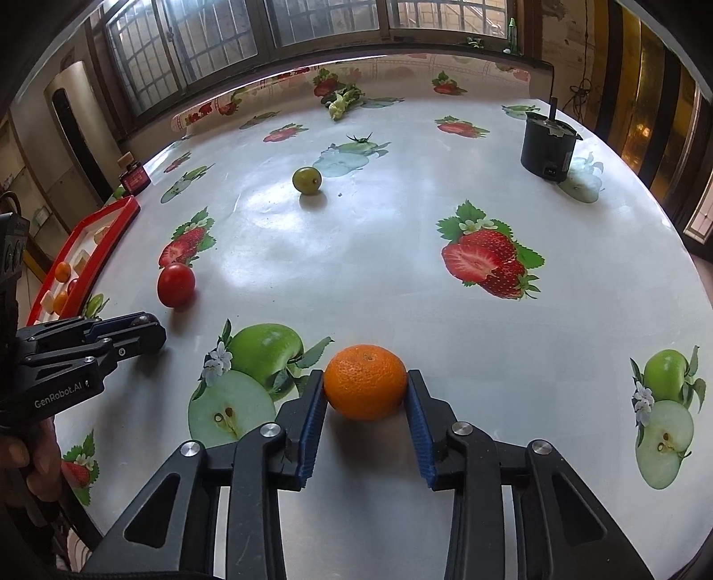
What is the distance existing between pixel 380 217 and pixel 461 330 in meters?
0.108

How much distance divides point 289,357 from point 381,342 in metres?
0.051

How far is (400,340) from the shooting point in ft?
0.472

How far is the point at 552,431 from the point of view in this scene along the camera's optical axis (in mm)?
103

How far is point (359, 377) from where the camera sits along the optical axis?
10.4cm

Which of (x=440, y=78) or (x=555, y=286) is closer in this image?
(x=555, y=286)

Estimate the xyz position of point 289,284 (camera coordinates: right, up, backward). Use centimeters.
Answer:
(-4.9, 1.5, -17.6)

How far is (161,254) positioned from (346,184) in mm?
203

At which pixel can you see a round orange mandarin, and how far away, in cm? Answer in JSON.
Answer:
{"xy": [366, 382], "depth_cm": 10.3}

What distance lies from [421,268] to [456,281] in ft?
0.079

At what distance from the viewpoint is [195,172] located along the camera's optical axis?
342 millimetres

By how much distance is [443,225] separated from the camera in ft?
0.622

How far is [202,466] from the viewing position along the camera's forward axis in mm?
59

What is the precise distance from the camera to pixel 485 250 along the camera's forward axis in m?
0.172

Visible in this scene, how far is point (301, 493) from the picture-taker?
104mm

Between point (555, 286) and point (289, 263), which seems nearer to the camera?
point (555, 286)

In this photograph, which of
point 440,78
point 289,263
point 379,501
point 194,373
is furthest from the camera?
point 440,78

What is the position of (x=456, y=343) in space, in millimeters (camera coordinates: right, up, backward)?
(49, -19, -138)
